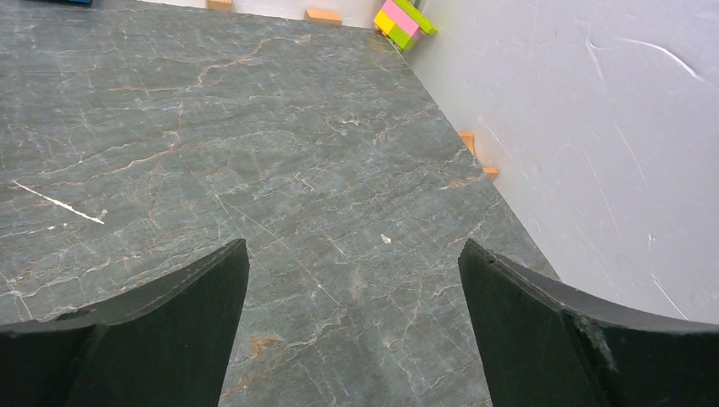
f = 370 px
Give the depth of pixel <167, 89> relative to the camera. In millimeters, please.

That's 344 millimeters.

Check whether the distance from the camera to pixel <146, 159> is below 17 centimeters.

No

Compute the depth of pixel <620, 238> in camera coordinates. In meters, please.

Close to 0.311 meters.

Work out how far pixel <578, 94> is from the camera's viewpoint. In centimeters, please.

Estimated at 33.7 centimeters.

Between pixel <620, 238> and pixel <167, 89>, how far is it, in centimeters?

Straight line: 42.8 centimeters.

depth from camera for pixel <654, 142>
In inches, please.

Roughly 11.2 inches from the viewpoint.

